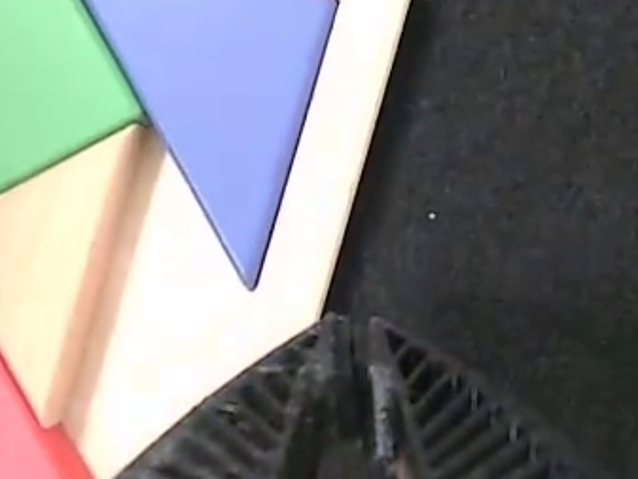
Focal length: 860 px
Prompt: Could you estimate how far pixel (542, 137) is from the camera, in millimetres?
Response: about 144 millimetres

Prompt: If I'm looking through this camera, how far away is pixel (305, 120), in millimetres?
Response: about 141 millimetres

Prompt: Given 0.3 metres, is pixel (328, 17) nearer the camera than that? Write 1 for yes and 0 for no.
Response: 1

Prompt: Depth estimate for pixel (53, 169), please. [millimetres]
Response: about 143 millimetres

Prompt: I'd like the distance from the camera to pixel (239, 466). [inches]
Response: about 4 inches

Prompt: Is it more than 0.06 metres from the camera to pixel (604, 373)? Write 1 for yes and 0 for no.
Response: 1

